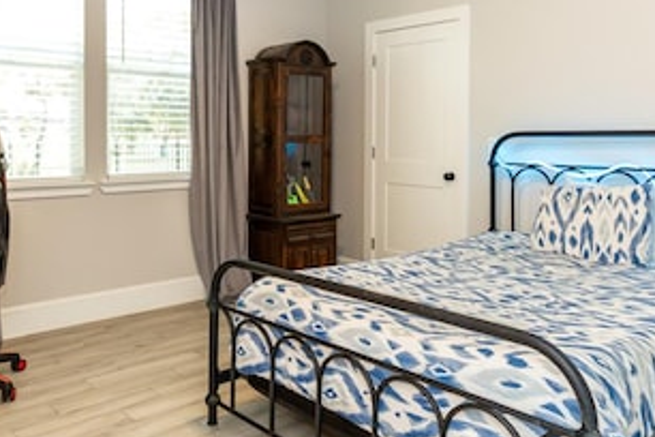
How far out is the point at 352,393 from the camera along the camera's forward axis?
85.4 inches

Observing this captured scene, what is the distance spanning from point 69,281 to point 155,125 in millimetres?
1189

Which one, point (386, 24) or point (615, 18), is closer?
point (615, 18)

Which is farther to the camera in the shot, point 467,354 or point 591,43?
point 591,43

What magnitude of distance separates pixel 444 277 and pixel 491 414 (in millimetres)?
1136

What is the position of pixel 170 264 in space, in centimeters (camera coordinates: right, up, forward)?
(-113, -32, 460)

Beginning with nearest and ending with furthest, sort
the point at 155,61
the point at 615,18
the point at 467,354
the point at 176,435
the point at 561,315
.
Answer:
the point at 467,354, the point at 561,315, the point at 176,435, the point at 615,18, the point at 155,61

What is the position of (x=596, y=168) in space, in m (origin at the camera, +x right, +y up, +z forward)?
(1.58, 0.30, 3.62)

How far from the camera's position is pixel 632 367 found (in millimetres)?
1851

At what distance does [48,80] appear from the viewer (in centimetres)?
391

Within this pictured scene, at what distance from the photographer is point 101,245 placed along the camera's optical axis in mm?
4253

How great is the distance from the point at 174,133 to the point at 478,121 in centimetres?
217

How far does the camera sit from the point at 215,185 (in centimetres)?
461

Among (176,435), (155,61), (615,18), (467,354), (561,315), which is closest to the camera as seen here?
(467,354)

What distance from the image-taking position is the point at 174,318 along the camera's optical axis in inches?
170

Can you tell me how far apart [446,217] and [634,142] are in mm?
1460

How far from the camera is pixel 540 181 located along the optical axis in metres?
3.91

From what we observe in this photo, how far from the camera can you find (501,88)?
4.08 m

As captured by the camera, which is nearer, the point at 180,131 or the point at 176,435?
the point at 176,435

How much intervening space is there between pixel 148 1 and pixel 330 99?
1.57 metres

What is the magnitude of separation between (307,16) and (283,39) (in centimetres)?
35

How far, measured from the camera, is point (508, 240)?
3634 mm

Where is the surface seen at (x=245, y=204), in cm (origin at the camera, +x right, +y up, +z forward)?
(-63, 12, 484)
